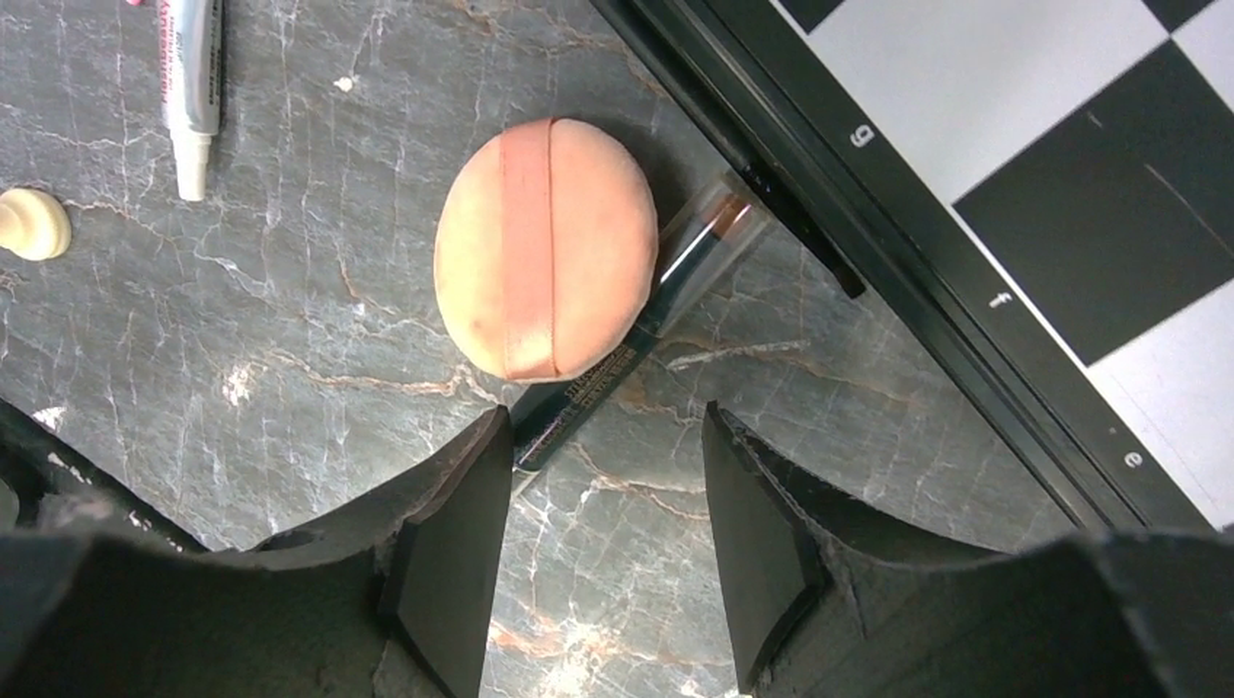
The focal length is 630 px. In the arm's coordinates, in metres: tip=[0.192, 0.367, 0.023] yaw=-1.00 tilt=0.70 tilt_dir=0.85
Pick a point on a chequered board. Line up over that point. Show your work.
Chequered board: at (1047, 105)
Going straight down, the gripper lands at: (620, 403)
Error right in the image: about 0.075 m
Error up in the image: about 0.066 m
Image right, in the arm's axes = (cos(yaw), sin(yaw)) = (cos(-1.00), sin(-1.00)) = (0.540, -0.841)
Image up, in the arm's axes = (-sin(yaw), cos(yaw)) = (0.841, 0.540)
Move = error right * image right + error up * image up = 0.075 * (0.540, -0.841) + 0.066 * (0.841, 0.540) = (0.096, -0.027) m
New position = tip + move = (0.192, 0.367) + (0.096, -0.027) = (0.288, 0.340) m
Length of the move = sqrt(0.096^2 + (-0.027)^2) = 0.100 m
Lined up before the move (within 0.02 m)? 0.100 >= 0.02, so no
